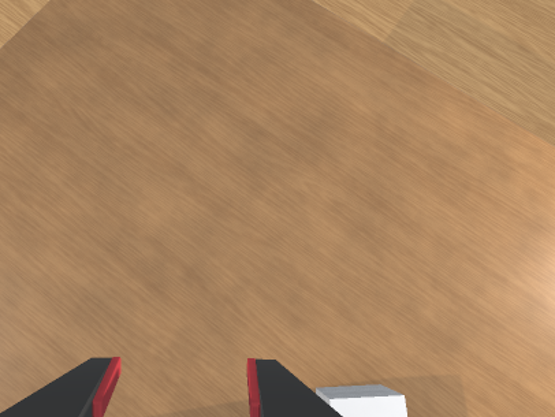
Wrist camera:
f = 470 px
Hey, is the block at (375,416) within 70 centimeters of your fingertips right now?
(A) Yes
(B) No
A
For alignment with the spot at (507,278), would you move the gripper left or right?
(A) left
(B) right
B
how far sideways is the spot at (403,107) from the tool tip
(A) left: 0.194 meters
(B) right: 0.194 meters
B
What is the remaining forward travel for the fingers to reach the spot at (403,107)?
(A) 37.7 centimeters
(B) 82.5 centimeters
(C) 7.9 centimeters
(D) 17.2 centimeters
A
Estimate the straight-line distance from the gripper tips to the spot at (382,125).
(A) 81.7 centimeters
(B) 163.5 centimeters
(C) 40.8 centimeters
C
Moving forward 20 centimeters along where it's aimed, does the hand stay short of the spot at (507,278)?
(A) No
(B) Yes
B
